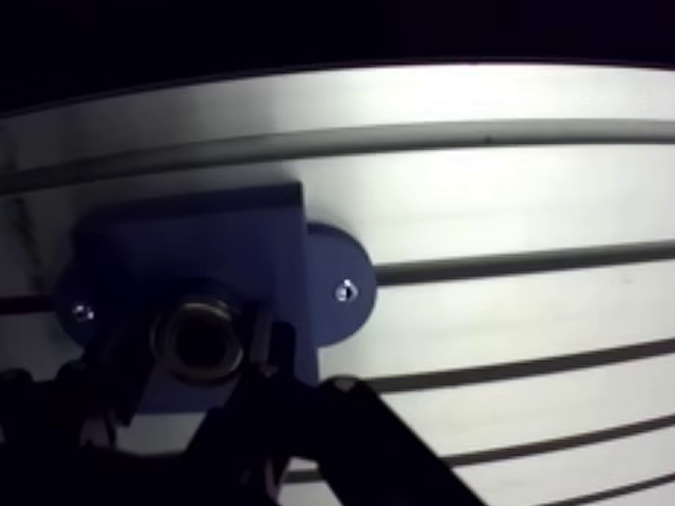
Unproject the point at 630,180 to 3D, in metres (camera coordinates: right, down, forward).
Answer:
(0.112, -0.028, 0.194)

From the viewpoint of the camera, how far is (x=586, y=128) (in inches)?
7.50

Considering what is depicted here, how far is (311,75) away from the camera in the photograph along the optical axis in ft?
0.57

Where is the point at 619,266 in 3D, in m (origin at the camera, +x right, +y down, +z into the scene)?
(0.116, 0.005, 0.210)

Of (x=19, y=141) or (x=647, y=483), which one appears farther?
(x=647, y=483)

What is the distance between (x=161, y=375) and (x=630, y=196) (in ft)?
0.61

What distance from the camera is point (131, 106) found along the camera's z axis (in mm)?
172

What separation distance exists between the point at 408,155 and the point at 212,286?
77mm

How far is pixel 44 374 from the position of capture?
0.702ft

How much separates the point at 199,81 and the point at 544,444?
0.22 meters

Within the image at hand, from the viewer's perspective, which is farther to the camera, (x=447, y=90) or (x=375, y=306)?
(x=375, y=306)

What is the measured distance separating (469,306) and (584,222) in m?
0.06

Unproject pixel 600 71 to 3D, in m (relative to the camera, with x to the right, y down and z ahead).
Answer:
(0.094, -0.065, 0.177)

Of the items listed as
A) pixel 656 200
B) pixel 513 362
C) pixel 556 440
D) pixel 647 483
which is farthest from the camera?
pixel 647 483

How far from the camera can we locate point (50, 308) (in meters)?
0.20

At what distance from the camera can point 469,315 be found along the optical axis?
0.21 meters

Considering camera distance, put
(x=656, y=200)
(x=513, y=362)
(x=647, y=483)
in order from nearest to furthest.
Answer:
1. (x=656, y=200)
2. (x=513, y=362)
3. (x=647, y=483)

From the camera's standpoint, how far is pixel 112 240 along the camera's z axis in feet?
0.55

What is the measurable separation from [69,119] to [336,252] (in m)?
0.10

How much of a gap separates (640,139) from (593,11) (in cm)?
5.3

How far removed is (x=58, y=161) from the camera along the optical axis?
177 mm

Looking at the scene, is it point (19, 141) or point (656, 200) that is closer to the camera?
point (19, 141)

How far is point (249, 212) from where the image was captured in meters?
0.17
